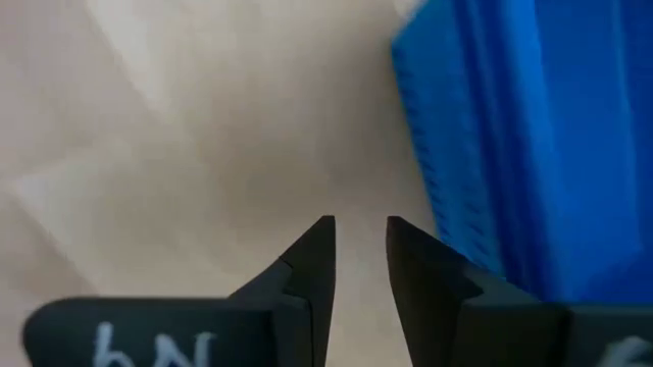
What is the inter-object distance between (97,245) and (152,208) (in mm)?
21

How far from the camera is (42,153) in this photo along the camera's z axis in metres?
0.100

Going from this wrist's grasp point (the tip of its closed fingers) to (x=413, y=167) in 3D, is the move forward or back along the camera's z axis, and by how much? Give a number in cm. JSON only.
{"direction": "forward", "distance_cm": 2.5}

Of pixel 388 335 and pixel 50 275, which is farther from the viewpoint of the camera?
pixel 388 335

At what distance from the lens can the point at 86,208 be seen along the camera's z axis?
0.346ft

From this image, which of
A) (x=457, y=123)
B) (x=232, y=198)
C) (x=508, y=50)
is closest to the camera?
(x=508, y=50)

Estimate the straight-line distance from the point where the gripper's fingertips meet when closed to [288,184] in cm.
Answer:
3.3

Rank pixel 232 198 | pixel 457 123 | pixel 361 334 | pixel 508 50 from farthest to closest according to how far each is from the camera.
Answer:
pixel 361 334 > pixel 232 198 > pixel 457 123 > pixel 508 50

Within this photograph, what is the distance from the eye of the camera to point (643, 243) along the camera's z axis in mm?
149

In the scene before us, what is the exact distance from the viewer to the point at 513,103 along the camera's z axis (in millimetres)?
66

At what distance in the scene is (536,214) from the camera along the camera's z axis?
7.1cm

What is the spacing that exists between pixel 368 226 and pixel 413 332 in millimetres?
55

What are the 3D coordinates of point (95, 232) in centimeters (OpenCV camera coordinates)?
(-7.5, 1.6, 10.7)

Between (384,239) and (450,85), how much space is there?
0.070 metres

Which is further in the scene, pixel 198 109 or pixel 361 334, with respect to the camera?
pixel 361 334

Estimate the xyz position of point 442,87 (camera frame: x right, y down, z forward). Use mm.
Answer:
(33, -27, 92)

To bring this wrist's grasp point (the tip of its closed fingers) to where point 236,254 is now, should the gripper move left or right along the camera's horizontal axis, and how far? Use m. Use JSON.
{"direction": "left", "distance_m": 0.043}

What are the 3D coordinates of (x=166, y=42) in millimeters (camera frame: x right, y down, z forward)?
(-50, -45, 104)

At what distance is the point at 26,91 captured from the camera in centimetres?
9.6

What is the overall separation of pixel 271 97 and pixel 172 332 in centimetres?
9.3

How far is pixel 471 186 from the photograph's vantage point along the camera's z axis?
0.309 feet

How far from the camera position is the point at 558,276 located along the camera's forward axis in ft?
0.240

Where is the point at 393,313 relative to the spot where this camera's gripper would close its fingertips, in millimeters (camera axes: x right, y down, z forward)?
(19, 38, 35)

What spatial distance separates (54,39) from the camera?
96 mm

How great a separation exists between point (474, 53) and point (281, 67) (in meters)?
0.065

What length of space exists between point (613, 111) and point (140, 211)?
0.618 feet

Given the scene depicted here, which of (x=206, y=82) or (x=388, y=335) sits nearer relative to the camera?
(x=206, y=82)
